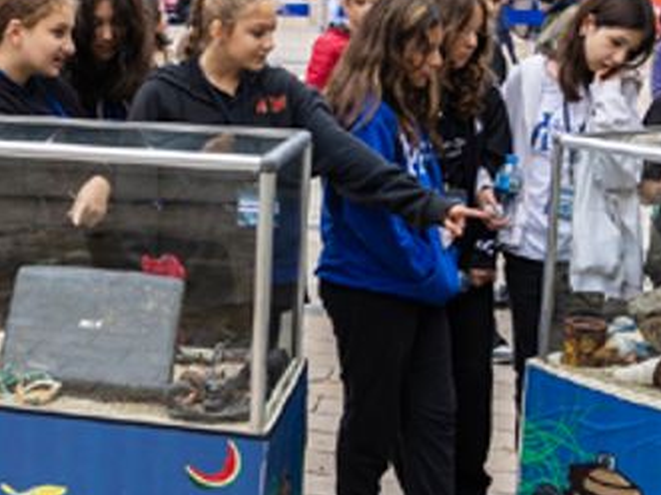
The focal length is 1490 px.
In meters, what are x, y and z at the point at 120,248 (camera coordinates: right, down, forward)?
(-0.45, 0.00, 3.16)

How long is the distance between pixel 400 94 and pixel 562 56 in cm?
79

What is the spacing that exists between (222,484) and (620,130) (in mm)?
1433

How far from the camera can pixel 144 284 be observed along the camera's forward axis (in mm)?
3172

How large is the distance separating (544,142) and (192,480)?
2.18 metres

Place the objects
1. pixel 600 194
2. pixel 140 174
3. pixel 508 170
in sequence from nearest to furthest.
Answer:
pixel 140 174 → pixel 600 194 → pixel 508 170

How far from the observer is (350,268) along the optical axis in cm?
411

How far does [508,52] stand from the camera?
28.3 feet

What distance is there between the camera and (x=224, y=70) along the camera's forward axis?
393 cm

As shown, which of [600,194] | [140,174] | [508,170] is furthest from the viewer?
[508,170]

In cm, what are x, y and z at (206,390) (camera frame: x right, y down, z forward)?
(-26, 30, 316)

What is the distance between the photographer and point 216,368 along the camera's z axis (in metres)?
3.17

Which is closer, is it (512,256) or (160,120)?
(160,120)

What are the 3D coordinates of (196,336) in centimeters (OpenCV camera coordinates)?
(-29, 19, 317)

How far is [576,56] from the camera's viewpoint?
4777 millimetres

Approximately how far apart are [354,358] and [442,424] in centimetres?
32

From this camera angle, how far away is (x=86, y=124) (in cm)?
349

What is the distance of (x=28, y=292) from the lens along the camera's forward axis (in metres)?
3.21

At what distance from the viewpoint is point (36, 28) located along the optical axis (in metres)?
3.98

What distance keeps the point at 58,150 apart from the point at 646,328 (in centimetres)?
145

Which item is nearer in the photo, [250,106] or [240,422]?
[240,422]

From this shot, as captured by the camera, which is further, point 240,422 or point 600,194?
point 600,194

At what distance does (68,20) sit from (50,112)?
29 cm
